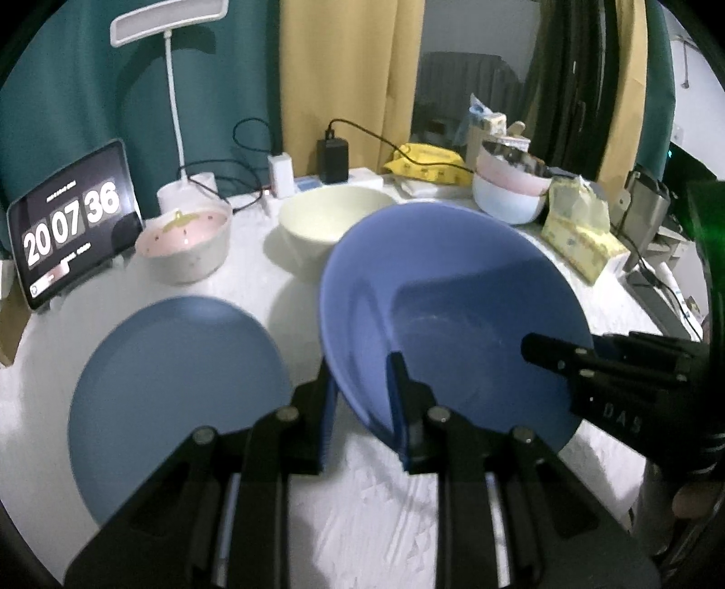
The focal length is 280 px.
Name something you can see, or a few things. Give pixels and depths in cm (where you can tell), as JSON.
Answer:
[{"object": "pink patterned bowl", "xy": [186, 239], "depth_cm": 30.5}, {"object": "desk lamp", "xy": [167, 27]}, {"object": "large blue bowl", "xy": [453, 290], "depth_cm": 20.8}, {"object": "cream bowl", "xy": [330, 226], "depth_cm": 31.1}, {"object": "flat blue plate", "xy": [177, 399], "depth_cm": 16.3}, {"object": "tablet clock", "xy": [73, 222]}]

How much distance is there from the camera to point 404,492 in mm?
139

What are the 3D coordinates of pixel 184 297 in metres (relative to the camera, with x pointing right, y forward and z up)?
(-0.140, 0.190, -0.004)

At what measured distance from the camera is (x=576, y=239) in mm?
285

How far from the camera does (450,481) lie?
0.170ft

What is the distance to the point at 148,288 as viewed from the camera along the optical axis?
26.0cm

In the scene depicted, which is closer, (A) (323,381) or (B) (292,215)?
(A) (323,381)

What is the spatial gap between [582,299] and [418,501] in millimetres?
292

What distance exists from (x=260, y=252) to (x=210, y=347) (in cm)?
15.5

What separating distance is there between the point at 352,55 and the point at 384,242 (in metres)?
0.338

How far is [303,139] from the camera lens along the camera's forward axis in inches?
15.13

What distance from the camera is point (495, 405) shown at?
0.519 feet

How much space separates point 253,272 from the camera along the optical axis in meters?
0.287

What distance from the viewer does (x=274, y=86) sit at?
343 mm

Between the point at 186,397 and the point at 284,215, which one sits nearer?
the point at 186,397

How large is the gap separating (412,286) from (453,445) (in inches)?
5.85

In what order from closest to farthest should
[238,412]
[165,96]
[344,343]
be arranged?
[344,343] → [238,412] → [165,96]

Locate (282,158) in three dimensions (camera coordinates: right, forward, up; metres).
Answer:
(-0.105, 0.339, 0.183)
